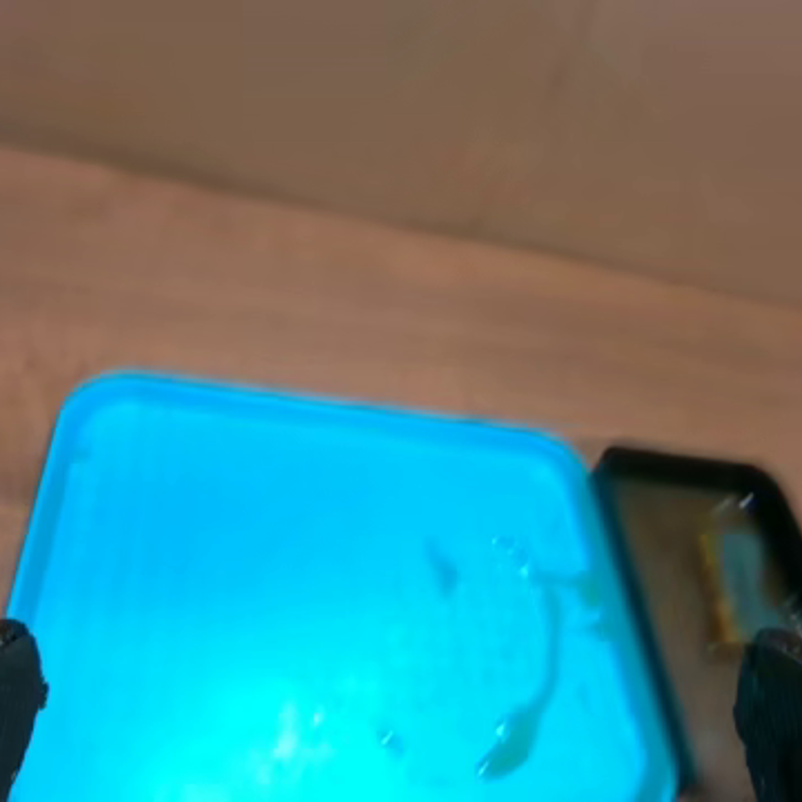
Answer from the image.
Distance of the turquoise plastic tray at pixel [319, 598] from the gripper fingertips?
about 392 mm

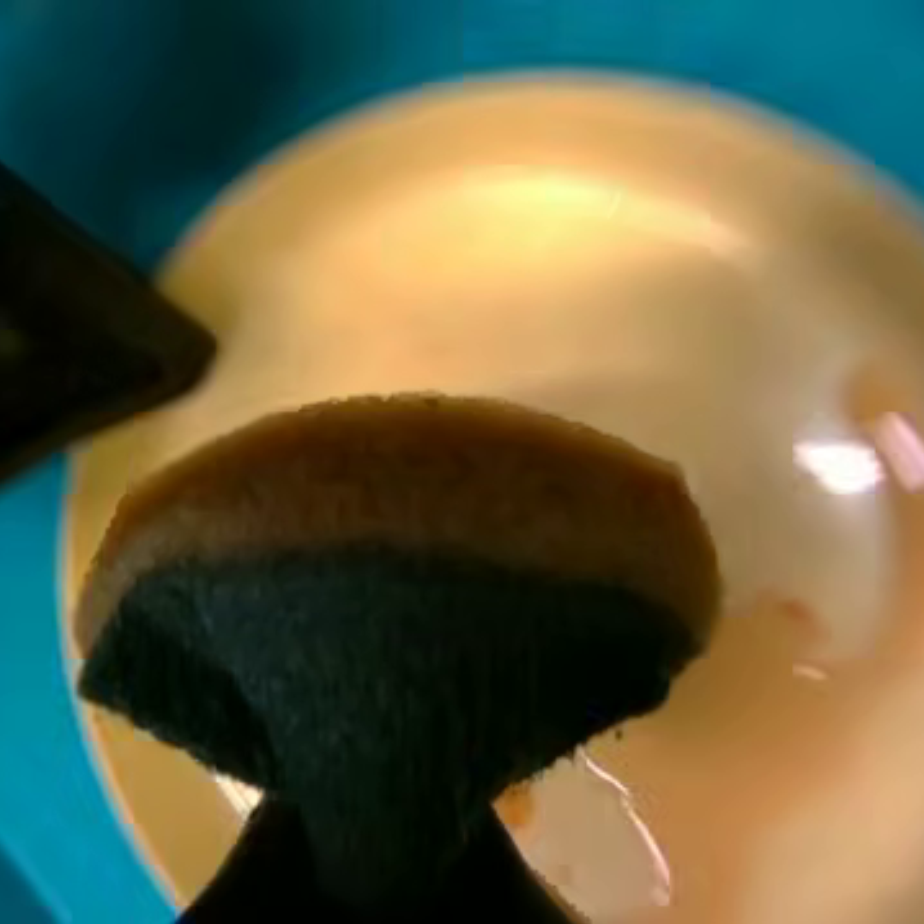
Distance of the yellow plate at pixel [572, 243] from the gripper fingertips?
about 105 mm

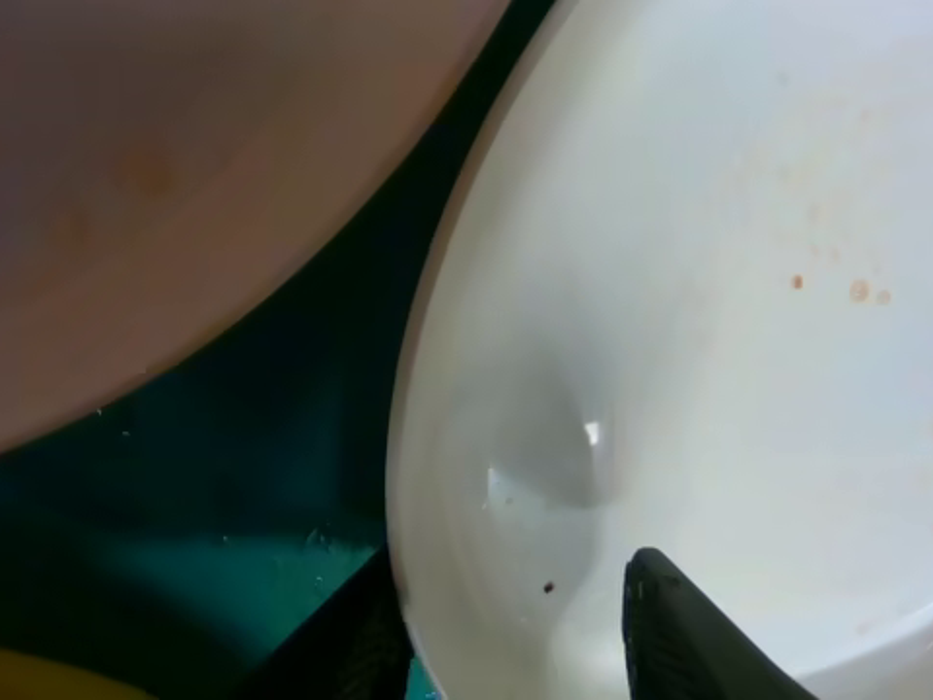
Distance of the plate at pixel [772, 356] from the gripper fingertips?
about 58 mm

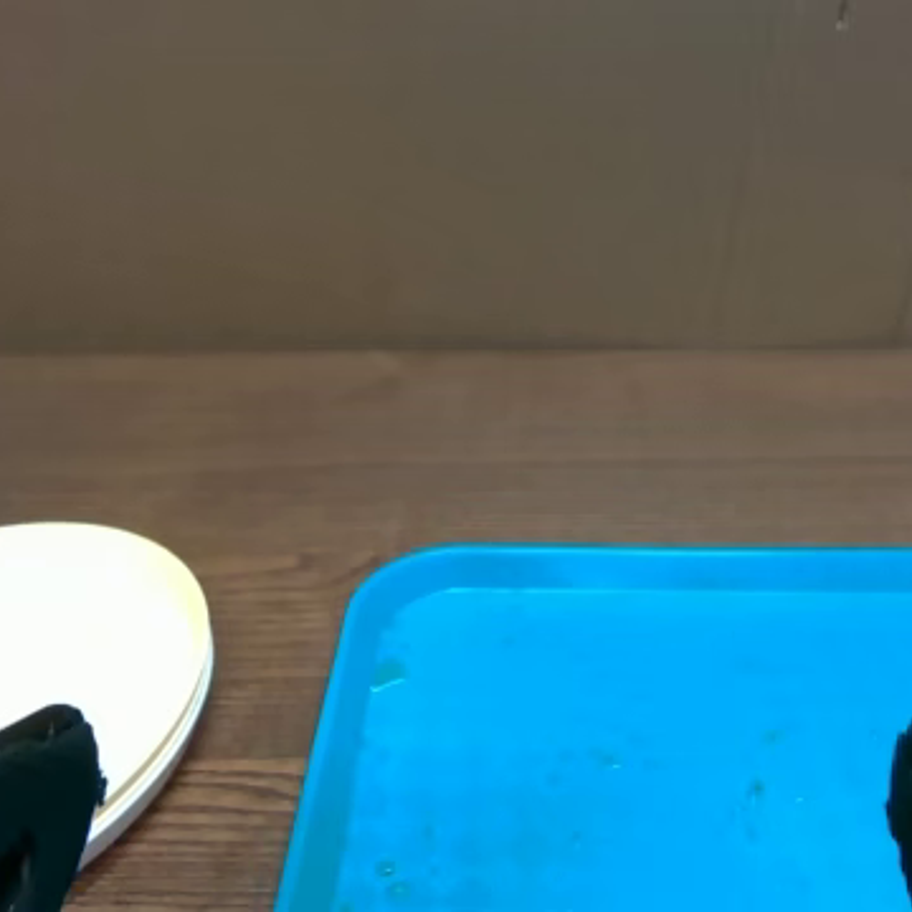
Distance of the turquoise plastic tray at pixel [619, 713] from the gripper fingertips?
about 230 mm

